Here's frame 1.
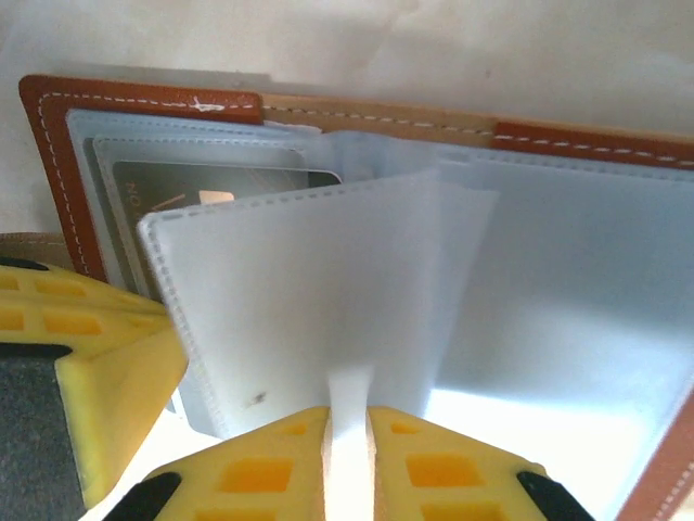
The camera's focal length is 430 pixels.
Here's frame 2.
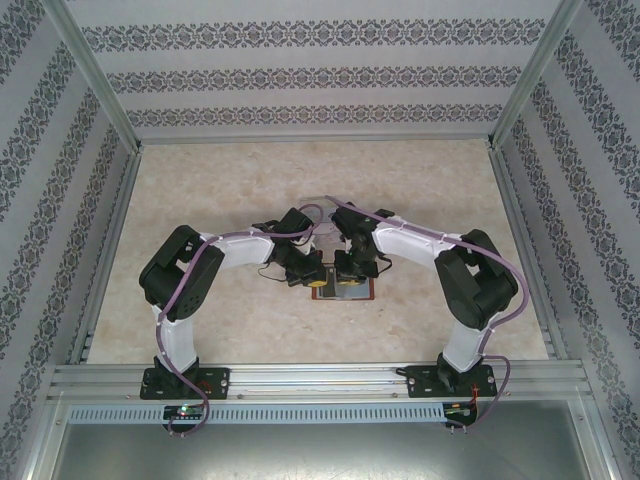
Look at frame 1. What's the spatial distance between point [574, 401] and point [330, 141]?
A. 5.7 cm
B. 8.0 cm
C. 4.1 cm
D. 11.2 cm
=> B
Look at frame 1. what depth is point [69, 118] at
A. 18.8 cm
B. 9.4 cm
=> B
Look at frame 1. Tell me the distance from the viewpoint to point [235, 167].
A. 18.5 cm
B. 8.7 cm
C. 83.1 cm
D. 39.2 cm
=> B
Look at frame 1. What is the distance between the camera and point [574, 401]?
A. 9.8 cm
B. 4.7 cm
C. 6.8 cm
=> A
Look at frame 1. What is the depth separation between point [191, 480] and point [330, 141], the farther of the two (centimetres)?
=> 2.1 cm
